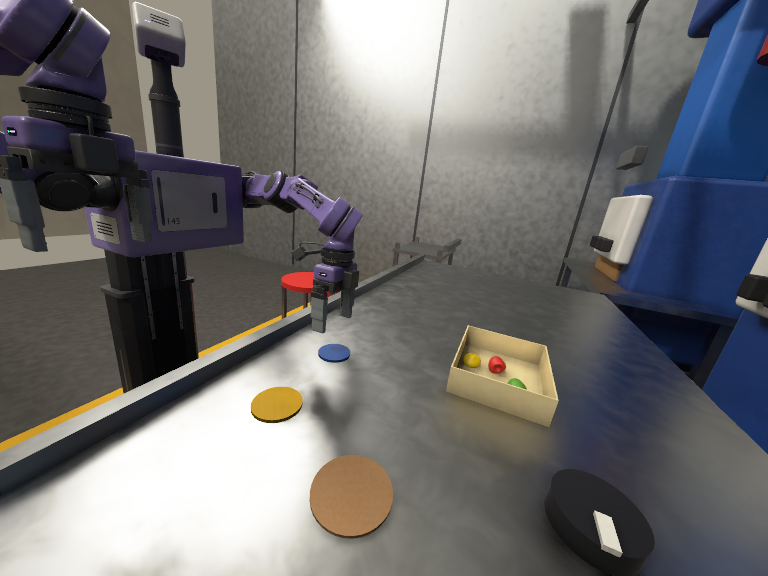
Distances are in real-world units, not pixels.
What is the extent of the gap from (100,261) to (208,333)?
8.652 ft

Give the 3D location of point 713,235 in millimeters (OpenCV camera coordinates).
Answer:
(1674, -267, 1490)

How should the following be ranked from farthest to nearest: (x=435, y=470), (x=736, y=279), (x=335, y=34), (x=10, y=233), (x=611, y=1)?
(x=10, y=233) > (x=335, y=34) > (x=611, y=1) > (x=736, y=279) > (x=435, y=470)

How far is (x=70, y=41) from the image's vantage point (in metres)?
0.290

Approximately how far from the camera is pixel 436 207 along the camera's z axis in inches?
131.33

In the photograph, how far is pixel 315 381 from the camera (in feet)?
1.805

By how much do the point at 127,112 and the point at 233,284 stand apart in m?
4.283

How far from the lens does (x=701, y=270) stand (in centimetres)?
154.1

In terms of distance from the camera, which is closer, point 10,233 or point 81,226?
point 10,233

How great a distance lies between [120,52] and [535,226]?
6.888 m

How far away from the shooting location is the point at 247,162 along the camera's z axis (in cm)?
424.8

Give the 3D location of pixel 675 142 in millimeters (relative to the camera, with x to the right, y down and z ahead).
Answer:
(1747, -872, 1759)

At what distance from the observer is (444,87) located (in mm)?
3015

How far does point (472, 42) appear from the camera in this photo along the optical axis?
2.828m

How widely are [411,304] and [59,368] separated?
2.195 m

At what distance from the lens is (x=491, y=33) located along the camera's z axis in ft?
9.031

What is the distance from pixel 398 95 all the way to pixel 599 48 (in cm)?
181.9

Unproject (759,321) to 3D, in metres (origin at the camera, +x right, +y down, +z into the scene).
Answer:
(1.346, 0.120, 1.052)

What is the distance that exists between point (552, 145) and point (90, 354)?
4.014m

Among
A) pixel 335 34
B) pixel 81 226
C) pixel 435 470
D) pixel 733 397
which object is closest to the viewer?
pixel 435 470

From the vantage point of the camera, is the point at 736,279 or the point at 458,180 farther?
the point at 458,180

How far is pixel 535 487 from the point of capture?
39.1 cm

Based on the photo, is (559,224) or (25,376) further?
(559,224)
